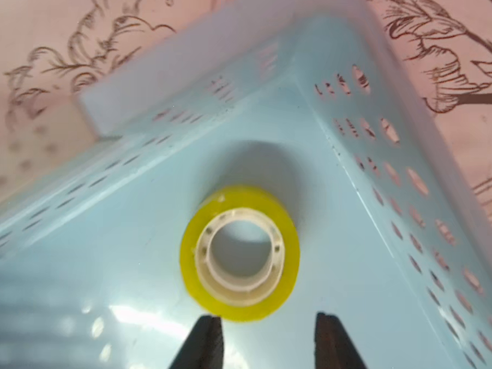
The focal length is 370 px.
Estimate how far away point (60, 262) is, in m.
0.163
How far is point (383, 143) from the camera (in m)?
0.106
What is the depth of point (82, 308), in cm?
16.4
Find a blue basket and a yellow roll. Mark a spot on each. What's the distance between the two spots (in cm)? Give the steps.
Blue basket: at (35, 338), depth ≈ 16.4 cm
Yellow roll: at (235, 297), depth ≈ 14.9 cm
Gap in the image plane ≈ 9.4 cm
Depth gap = 16.4 - 14.9 = 1.5 cm
Straight-line distance = √(gap in the image plane² + depth gap²) = √(9.4² + 1.5²) = 9.5 cm
